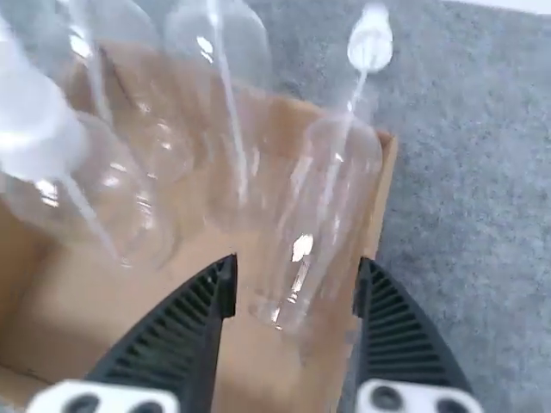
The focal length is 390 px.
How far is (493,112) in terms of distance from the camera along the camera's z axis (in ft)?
0.84

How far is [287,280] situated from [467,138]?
0.15 metres

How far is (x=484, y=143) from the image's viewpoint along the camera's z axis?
0.25 metres

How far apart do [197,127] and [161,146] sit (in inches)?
0.94

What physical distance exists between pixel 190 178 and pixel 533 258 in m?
0.20

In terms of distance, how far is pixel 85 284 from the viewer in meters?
0.20

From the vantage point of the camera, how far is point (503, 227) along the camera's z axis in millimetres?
229

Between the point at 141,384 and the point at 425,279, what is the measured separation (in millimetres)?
174

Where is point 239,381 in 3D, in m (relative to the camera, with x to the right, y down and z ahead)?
(-0.021, 0.085, 0.189)

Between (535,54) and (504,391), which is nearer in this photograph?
(504,391)

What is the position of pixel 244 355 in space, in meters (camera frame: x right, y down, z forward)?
(-0.019, 0.074, 0.193)

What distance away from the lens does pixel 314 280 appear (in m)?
0.21

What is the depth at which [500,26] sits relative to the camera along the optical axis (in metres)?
0.28

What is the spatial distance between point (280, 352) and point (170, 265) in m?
0.07

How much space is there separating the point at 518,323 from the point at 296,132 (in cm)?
15.8

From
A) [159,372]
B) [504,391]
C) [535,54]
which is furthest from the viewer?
[535,54]

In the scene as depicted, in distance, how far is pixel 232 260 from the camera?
0.13m

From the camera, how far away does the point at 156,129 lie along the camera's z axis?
232 millimetres

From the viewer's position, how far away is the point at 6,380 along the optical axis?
0.18 m

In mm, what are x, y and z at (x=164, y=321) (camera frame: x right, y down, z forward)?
(-30, 29, 98)

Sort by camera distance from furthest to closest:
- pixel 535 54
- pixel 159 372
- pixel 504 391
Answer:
1. pixel 535 54
2. pixel 504 391
3. pixel 159 372

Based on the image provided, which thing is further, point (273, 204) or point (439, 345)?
point (273, 204)

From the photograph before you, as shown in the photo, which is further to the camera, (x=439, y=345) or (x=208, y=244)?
(x=208, y=244)
